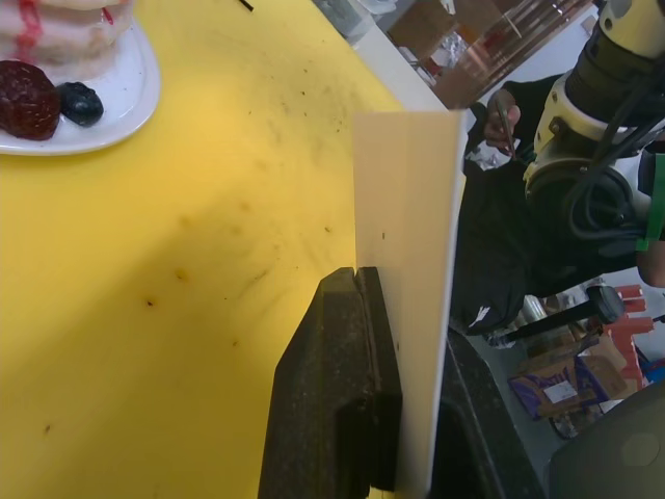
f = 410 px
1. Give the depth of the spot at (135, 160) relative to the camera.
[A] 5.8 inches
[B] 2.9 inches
A
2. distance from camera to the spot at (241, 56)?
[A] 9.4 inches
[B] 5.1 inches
A
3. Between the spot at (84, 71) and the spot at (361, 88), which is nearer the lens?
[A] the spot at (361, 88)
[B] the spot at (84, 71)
B
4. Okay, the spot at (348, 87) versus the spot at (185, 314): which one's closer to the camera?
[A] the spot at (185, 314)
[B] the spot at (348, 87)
A
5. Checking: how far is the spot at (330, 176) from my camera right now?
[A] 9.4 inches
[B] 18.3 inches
A
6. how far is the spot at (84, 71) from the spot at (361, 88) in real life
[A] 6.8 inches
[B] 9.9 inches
B
